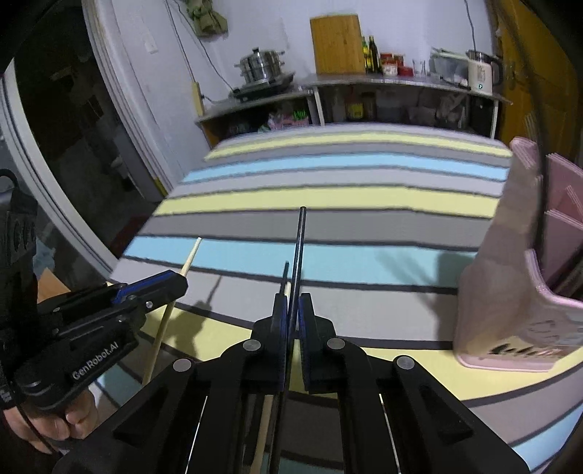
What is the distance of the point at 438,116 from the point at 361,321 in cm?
152.1

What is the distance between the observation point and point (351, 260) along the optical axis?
0.220 metres

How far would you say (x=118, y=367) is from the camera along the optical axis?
7.32 inches

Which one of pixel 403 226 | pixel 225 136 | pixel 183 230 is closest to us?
pixel 403 226

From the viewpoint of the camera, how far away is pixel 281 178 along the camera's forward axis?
35.6 centimetres

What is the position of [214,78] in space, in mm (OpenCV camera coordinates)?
(-541, -1186, 1211)

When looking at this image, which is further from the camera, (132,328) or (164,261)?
(164,261)

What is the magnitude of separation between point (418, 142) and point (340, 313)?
37.3 centimetres

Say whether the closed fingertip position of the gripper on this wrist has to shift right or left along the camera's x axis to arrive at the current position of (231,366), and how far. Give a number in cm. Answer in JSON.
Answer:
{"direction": "left", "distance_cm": 2.1}

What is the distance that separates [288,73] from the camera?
3.545ft

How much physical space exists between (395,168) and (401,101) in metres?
1.244

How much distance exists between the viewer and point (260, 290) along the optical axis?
0.730 ft

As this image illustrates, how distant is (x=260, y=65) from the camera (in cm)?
97.5

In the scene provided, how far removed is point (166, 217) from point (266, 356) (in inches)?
14.85

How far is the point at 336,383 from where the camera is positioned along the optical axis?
0.066 m

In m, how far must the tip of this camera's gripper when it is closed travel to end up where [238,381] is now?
0.072

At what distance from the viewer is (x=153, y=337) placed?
0.689 ft

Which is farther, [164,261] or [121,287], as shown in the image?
[164,261]

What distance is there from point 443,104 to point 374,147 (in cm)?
122.1

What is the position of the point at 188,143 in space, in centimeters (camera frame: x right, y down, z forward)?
(-62.3, -62.0, 117.5)

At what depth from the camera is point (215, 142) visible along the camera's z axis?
1.351 m

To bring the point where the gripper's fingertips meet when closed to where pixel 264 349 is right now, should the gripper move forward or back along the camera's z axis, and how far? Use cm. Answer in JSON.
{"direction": "back", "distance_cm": 5.1}

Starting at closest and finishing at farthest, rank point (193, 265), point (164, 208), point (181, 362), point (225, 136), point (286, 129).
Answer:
point (181, 362) → point (193, 265) → point (164, 208) → point (286, 129) → point (225, 136)

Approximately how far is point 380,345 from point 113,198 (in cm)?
356.3

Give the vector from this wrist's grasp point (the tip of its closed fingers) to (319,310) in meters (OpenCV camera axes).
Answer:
(0.026, 0.022, 0.064)

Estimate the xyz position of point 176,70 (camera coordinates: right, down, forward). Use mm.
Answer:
(-678, -1039, 903)

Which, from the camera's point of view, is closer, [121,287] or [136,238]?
[121,287]
